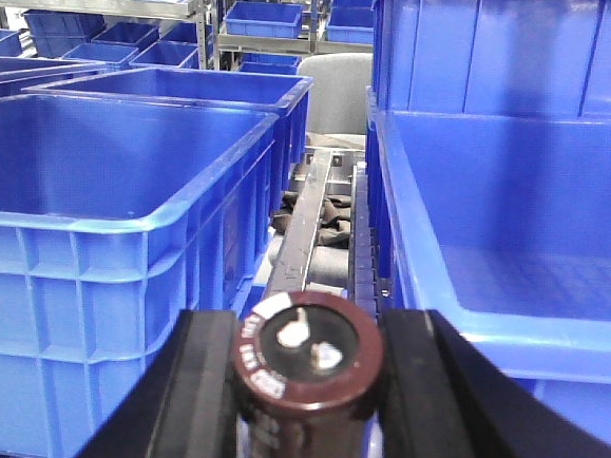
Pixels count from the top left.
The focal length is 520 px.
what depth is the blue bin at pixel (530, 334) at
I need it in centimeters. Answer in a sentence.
The range from the camera to the blue bin at pixel (530, 334) is 18.5cm.
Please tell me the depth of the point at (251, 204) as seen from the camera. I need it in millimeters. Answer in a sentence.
The range from the camera to the point at (251, 204) is 496mm.
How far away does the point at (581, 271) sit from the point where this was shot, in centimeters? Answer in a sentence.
The point at (581, 271) sits 58.6cm from the camera.
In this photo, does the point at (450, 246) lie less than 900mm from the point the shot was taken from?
Yes.
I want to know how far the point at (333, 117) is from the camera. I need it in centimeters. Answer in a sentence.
The z-distance from the camera to the point at (333, 117) is 141.8cm.
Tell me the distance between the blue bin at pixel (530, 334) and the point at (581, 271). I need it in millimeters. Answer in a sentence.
A straight line from the blue bin at pixel (530, 334) to the point at (581, 271) would be 462mm long.
